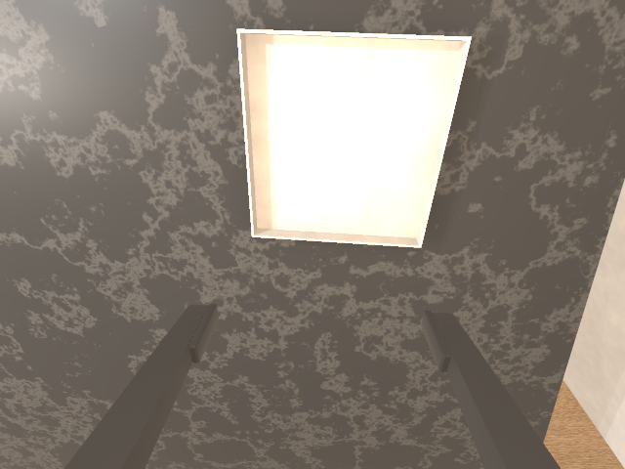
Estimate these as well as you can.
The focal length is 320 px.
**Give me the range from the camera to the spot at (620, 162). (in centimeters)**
around 32.1 centimeters

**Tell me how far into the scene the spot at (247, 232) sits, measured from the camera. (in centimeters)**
around 39.3 centimeters

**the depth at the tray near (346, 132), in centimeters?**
around 32.3 centimeters

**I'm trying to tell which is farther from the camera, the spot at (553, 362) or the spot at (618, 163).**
the spot at (553, 362)

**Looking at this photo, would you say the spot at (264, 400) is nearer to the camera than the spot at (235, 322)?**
no

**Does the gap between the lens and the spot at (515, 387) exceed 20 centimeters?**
yes

